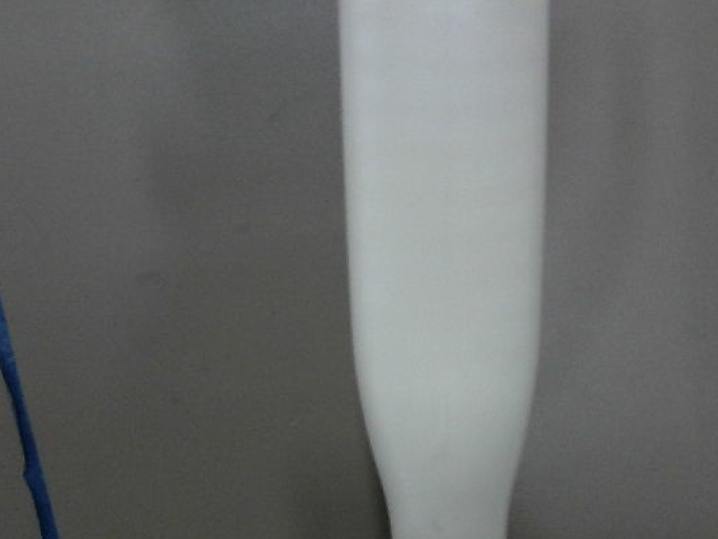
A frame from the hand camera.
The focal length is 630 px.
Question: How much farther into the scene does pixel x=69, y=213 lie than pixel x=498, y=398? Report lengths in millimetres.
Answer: 111mm

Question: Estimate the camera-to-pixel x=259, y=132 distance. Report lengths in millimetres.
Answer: 261mm

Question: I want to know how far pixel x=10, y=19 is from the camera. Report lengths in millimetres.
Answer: 256mm

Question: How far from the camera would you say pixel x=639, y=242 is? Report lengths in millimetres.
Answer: 264mm

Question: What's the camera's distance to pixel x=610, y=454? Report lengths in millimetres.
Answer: 284mm

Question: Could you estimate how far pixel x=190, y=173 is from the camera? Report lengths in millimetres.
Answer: 266mm

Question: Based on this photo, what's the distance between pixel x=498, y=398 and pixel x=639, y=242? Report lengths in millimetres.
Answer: 141mm

